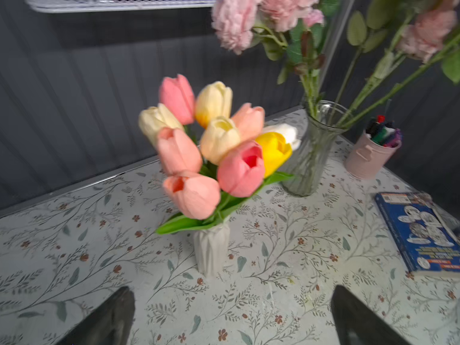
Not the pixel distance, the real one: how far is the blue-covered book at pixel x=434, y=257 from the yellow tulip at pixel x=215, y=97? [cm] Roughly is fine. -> 57 centimeters
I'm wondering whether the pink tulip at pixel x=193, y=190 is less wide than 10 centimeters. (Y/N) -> Y
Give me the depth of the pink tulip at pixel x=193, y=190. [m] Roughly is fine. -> 0.14 meters
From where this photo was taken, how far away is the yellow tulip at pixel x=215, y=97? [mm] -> 184 millimeters
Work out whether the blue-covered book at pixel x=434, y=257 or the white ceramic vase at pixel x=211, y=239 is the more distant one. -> The blue-covered book
